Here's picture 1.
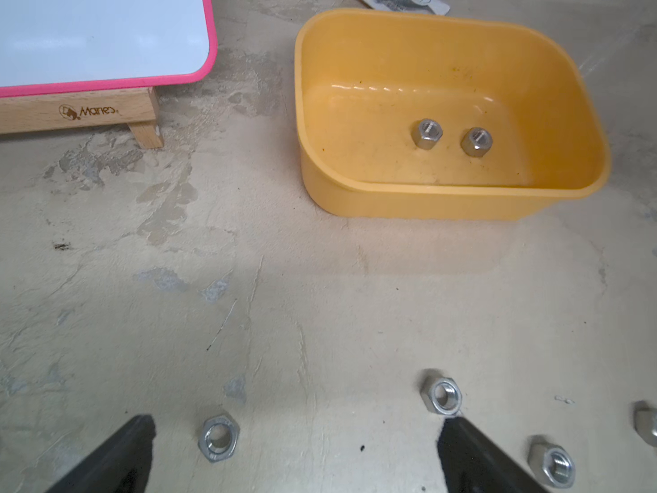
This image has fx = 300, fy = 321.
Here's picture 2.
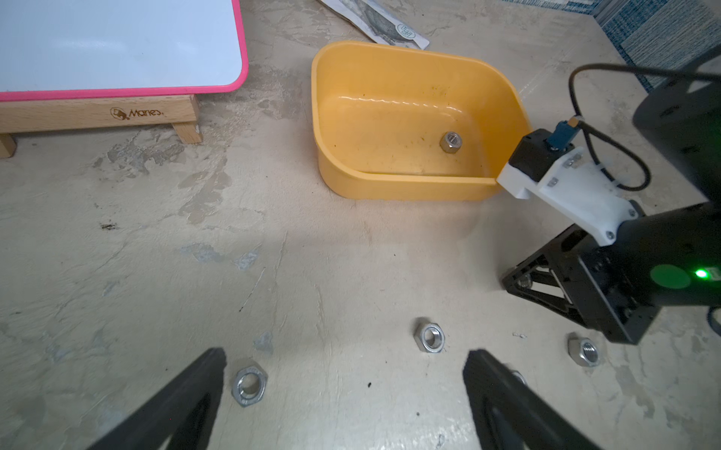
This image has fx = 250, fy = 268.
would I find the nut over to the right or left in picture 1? Left
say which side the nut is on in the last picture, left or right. Right
